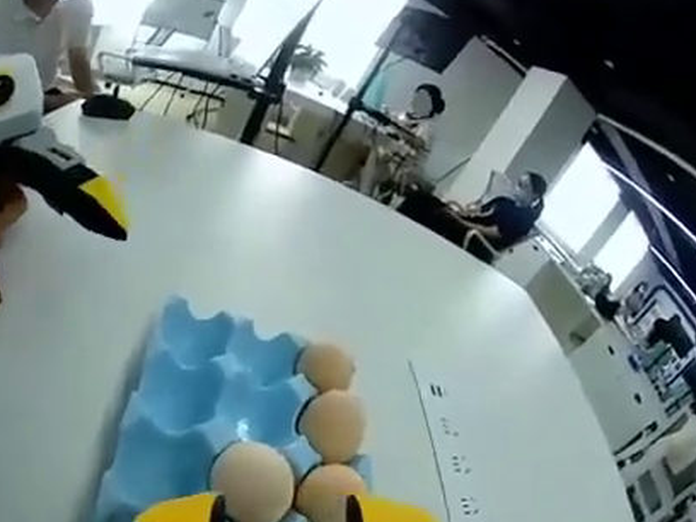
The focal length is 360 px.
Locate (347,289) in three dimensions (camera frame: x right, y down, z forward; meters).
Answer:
(-0.001, 0.032, 0.415)

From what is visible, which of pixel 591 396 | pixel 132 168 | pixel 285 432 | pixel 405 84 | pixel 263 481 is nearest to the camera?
pixel 263 481

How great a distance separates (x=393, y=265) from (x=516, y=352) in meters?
0.28

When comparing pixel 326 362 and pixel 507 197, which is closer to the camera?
pixel 326 362

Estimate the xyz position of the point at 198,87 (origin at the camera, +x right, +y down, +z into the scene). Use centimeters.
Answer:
(-154.4, -203.5, 348.5)

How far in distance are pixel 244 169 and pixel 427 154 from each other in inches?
81.08

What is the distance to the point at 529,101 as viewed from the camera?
3584 mm

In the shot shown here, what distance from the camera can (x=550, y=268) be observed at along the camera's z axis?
8.750 ft

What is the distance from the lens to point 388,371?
1.101ft

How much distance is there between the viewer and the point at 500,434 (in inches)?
14.28

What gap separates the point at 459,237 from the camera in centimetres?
208.6

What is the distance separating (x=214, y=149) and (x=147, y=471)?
1.779 feet

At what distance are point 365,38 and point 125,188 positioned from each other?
4047 millimetres

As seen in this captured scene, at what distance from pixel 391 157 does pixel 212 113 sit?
192.7cm

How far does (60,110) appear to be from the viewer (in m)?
0.44

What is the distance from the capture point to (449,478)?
0.871 feet

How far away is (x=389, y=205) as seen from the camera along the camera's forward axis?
2.40 m

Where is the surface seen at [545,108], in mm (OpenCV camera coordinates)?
(2232, -1788, 3345)

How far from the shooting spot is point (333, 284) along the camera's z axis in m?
0.41

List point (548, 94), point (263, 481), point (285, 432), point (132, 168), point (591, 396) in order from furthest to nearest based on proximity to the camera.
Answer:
1. point (548, 94)
2. point (591, 396)
3. point (132, 168)
4. point (285, 432)
5. point (263, 481)

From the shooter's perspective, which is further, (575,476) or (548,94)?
(548,94)

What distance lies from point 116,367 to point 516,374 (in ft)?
1.78

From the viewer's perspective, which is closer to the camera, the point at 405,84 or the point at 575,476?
the point at 575,476
